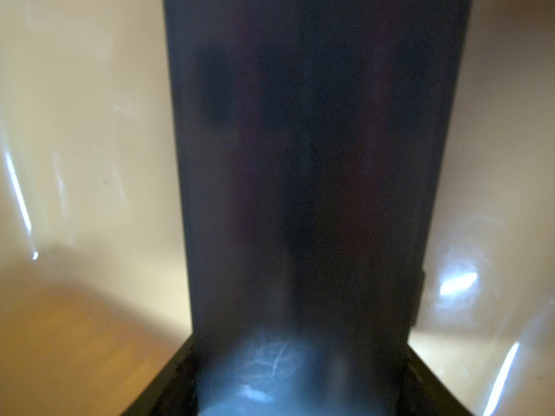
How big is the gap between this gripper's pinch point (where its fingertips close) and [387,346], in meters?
0.04

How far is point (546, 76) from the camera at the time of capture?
6.3 centimetres

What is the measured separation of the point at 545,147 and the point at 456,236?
3.4 cm

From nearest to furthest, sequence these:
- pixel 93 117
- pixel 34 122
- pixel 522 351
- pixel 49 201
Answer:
pixel 522 351
pixel 93 117
pixel 34 122
pixel 49 201

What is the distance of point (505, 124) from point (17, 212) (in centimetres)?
29.9

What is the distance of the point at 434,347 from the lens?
96mm

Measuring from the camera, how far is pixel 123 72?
0.12m

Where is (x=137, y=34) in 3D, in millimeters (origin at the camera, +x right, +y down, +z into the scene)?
(-63, -73, 106)

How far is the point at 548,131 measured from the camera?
0.214ft

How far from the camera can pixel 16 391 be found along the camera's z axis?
0.16 metres

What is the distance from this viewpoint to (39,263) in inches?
7.85

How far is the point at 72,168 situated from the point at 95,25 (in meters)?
0.08

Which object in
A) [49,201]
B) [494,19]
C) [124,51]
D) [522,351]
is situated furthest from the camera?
[49,201]

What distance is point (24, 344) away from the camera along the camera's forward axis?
0.17m

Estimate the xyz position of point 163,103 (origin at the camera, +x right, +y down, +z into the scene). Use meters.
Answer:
(-0.053, -0.046, 0.111)

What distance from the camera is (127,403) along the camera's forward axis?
0.496 ft

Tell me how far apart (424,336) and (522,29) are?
4.04 inches

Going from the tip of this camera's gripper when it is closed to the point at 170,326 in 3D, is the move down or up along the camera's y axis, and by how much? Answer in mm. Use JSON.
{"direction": "down", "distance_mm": 25}

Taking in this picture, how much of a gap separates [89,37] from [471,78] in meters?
0.17

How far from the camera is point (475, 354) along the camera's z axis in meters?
0.09

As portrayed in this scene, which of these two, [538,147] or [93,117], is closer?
[538,147]

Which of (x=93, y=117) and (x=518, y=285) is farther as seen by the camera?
(x=93, y=117)

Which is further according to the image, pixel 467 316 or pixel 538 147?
pixel 467 316

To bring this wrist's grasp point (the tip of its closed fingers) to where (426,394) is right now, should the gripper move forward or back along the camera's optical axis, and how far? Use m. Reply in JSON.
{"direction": "back", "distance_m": 0.030}

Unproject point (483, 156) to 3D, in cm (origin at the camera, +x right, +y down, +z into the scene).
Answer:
(6.6, -1.6, 7.3)

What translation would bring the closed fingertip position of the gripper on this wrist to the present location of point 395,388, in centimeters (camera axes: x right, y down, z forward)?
(2.9, 0.2, -2.3)
